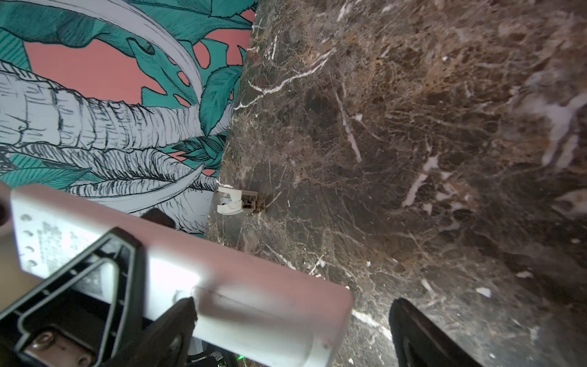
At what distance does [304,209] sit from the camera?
0.24 meters

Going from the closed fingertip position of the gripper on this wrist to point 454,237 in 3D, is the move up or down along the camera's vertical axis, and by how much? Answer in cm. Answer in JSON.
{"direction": "up", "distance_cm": 2.3}

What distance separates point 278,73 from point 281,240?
245 mm

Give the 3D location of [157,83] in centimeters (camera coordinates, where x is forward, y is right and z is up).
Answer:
(42.2, -27.5, 20.6)

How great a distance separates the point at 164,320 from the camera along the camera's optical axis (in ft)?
0.24

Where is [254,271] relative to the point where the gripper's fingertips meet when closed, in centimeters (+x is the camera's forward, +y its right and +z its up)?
(0.3, -1.7, 1.5)

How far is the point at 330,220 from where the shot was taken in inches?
8.23

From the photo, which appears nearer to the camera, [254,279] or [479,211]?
[254,279]

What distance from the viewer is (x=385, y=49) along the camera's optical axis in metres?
0.18

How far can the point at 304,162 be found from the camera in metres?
0.25

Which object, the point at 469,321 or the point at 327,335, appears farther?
the point at 469,321

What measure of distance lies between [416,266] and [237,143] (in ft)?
1.21

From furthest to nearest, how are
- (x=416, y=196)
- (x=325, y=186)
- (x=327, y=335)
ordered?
(x=325, y=186) → (x=416, y=196) → (x=327, y=335)

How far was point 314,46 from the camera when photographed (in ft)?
0.87

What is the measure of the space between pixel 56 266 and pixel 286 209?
20.0 cm

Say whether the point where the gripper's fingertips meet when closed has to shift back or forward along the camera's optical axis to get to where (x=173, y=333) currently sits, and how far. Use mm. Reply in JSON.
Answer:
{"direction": "back", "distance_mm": 19}

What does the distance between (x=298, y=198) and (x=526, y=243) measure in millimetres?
186

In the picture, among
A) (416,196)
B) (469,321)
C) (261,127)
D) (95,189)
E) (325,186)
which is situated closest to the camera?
(469,321)

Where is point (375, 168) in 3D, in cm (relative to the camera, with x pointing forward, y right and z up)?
(17.9, 7.3, 1.7)

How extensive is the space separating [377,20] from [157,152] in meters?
0.47

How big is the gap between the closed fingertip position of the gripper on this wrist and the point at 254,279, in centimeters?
2.0

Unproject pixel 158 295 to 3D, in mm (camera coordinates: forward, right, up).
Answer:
(102, -66, -48)

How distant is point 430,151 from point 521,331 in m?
0.10

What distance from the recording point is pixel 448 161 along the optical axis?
5.43 inches

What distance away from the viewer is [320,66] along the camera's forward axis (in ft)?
0.82

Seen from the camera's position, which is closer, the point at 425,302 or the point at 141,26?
the point at 425,302

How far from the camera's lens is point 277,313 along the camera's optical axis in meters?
0.09
